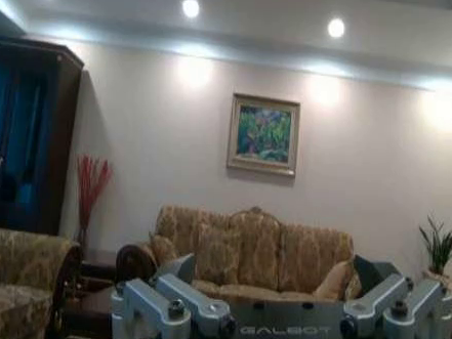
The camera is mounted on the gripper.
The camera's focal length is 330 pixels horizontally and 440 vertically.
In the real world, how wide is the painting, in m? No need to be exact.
0.8 meters.
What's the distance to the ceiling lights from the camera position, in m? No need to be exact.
3.5 meters.
